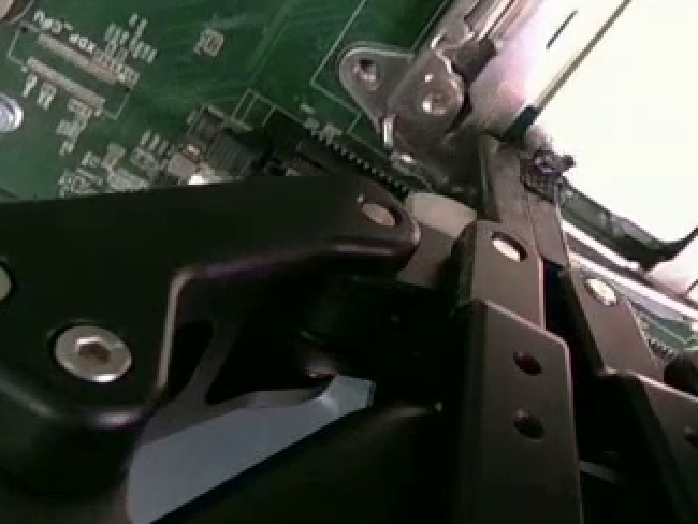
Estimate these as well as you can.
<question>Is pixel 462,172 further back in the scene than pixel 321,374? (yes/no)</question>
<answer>Yes.</answer>
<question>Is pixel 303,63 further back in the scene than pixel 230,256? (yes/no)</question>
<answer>Yes.</answer>
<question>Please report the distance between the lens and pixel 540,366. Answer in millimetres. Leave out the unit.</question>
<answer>92</answer>
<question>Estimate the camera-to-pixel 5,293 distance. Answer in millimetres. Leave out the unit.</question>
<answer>75</answer>
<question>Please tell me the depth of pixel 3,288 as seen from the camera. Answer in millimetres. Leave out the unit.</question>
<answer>76</answer>
